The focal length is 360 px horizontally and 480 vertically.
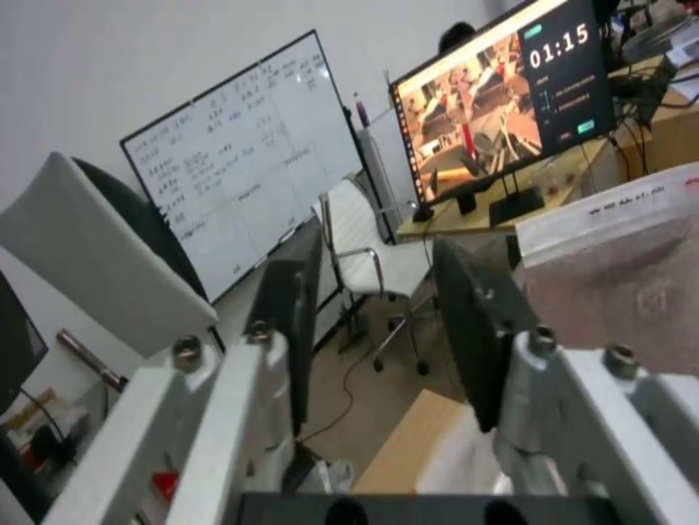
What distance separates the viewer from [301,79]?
9.754 feet

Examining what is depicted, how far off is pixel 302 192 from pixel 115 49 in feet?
4.80

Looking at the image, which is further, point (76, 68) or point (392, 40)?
point (392, 40)

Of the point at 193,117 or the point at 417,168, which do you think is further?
the point at 193,117

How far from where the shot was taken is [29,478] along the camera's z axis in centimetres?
94.1

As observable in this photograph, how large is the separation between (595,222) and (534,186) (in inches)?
40.53

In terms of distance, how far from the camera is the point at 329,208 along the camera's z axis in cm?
244.3

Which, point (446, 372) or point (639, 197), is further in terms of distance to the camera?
point (446, 372)

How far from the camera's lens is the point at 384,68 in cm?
351.9

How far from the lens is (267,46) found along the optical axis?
2874mm

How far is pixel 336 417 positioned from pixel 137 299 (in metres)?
1.38

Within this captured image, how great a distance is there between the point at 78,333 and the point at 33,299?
0.28 metres

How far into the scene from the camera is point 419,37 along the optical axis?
3760 millimetres

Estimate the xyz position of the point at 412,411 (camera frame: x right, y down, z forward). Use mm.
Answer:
(139, 242, 767)

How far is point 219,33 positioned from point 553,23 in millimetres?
2408

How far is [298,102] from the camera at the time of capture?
2.95 m

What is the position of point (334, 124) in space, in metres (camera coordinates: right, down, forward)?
(-0.125, -0.926, 3.151)

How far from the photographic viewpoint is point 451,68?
1173 mm

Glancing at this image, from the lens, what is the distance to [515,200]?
4.025 feet

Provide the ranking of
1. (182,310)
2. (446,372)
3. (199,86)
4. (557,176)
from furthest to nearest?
(199,86), (446,372), (182,310), (557,176)

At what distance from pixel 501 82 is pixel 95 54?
2.48m

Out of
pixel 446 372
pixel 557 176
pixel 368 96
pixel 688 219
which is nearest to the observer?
pixel 688 219

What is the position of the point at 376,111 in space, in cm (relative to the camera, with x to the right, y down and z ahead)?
(26.9, -111.1, 347.0)
